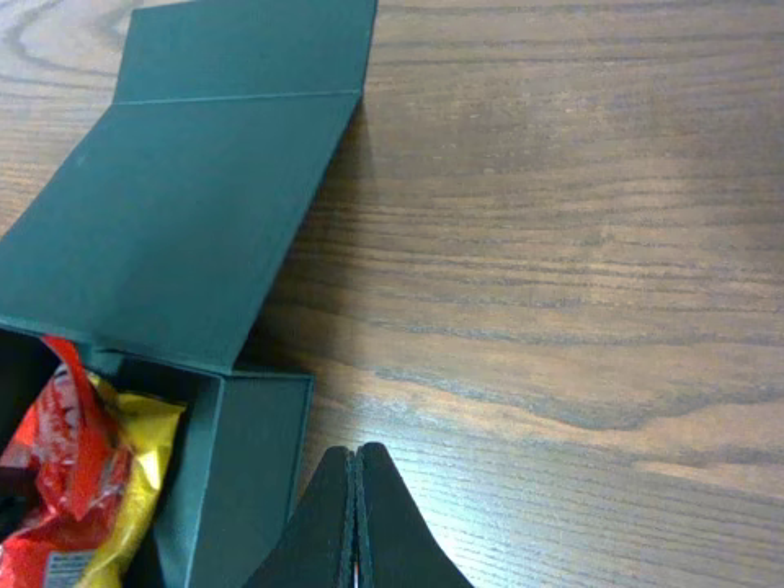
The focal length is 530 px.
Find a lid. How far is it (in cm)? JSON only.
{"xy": [133, 267], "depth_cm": 27.0}
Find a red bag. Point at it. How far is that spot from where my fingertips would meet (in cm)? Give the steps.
Where the fingertips would meet: pixel (346, 486), depth ≈ 9.5 cm
Red bag: pixel (64, 443), depth ≈ 27.0 cm
Ahead = object depth − fingertip depth = 27.0 − 9.5 = 17.5 cm
Right of the fingertips ≈ -14.5 cm
Down from the fingertips ≈ 4.3 cm
Distance = √(ahead² + right² + down²) = √(17.5² + (-14.5)² + 4.3²) = 23.1 cm
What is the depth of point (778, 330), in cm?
21.6
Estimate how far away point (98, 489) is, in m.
0.28
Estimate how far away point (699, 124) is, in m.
0.24
